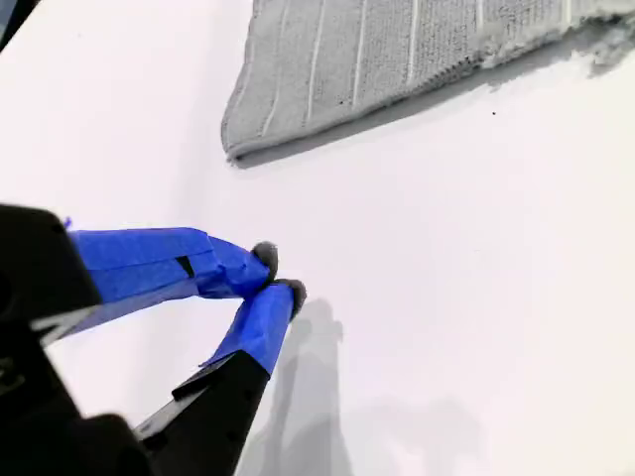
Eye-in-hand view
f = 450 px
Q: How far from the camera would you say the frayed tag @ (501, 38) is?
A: 14.0 centimetres
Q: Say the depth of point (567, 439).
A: 10.1 centimetres
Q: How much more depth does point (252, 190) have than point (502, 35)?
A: 6.8 centimetres
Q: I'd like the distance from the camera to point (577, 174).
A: 11.7 centimetres
